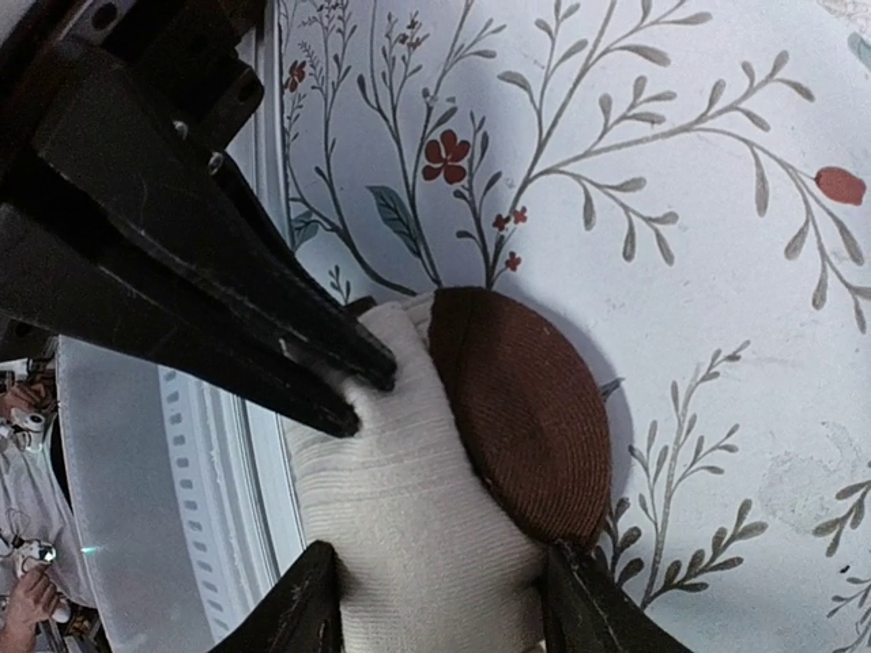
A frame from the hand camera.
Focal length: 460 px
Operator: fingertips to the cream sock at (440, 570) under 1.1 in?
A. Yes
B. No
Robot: A. Yes
